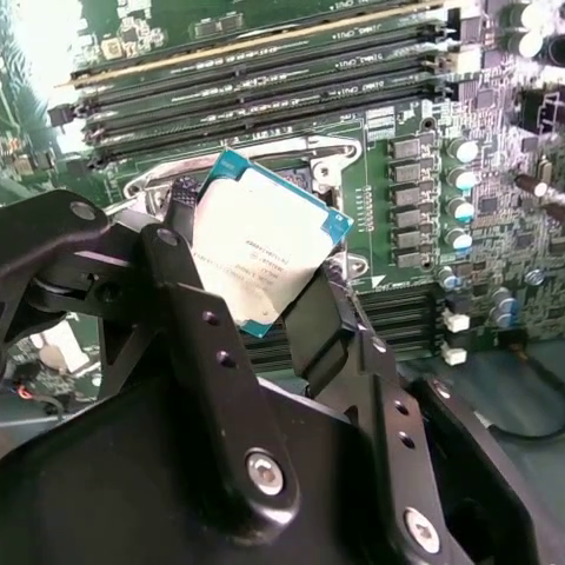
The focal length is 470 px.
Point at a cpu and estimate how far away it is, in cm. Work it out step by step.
Pixel: (270, 234)
Edge pixels: (194, 211), (309, 281)
Apparent span = √((309 − 194)² + (281 − 211)²) = 135 px
True span ≈ 4.3 cm
Depth = focal length × true span / apparent span = 470 × 4.3 / 135 = 15.0 cm
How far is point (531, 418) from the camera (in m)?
0.204
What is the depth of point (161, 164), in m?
0.199
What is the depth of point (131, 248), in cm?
11.0
